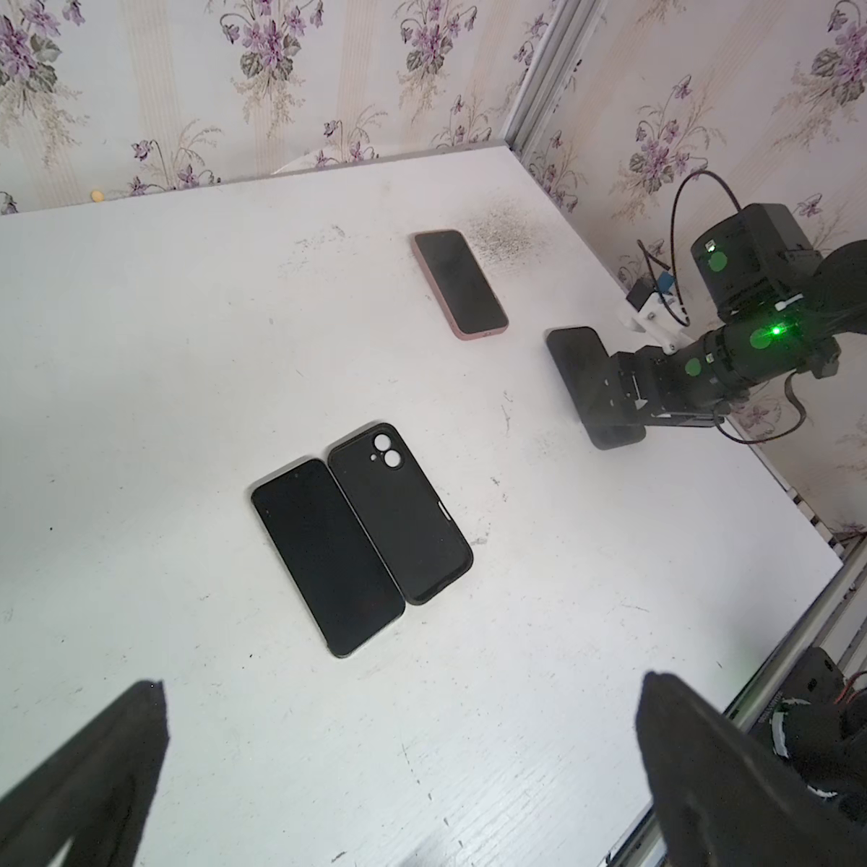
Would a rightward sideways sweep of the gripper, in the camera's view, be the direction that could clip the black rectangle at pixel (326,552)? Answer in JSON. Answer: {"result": "no"}
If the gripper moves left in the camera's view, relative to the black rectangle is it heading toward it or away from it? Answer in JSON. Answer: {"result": "toward it"}
